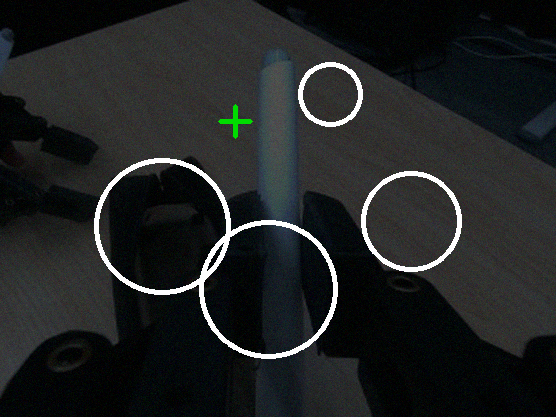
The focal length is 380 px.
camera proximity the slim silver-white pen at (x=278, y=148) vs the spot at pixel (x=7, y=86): slim silver-white pen at (x=278, y=148)
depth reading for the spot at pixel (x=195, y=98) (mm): 387
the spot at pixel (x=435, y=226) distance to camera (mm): 313
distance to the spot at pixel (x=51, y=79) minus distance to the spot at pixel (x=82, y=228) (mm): 110
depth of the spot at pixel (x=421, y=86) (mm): 1518
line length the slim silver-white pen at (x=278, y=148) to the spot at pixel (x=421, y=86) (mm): 1576
